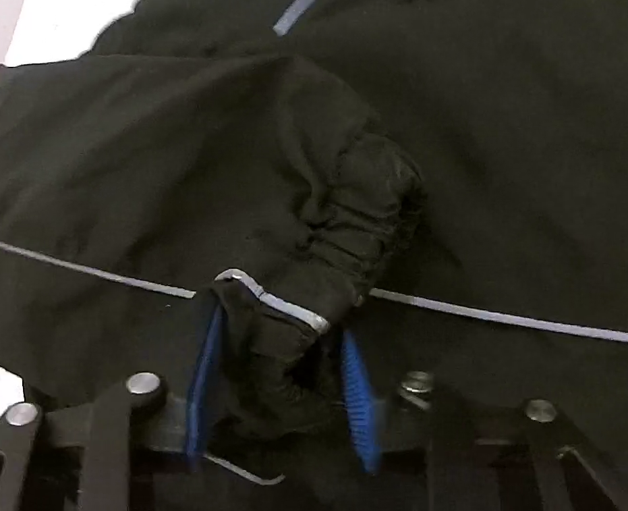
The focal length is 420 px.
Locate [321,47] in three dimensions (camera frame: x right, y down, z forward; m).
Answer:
(0.004, -0.087, 0.160)

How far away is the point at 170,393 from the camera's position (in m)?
0.076

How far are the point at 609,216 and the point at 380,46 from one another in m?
0.115

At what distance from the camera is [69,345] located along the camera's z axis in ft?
0.516

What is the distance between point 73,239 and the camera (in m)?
0.155

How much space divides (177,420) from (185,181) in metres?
0.100

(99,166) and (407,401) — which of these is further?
(99,166)

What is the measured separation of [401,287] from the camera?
0.508 feet

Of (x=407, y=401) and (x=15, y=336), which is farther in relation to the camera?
(x=15, y=336)

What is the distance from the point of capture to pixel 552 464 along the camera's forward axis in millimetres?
59

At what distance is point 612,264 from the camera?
0.421 feet

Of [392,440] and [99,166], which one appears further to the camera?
[99,166]

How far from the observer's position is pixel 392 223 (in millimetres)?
117

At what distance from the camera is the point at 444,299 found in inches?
5.91

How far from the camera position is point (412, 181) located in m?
0.112

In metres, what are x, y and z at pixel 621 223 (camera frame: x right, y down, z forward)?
(0.119, -0.008, 0.127)

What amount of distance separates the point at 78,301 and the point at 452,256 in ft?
0.504

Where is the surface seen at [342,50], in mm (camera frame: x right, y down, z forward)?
(13, -85, 157)

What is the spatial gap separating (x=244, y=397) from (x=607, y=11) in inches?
8.33

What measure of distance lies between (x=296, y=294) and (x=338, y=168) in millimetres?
39

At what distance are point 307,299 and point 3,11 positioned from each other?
127.4 centimetres
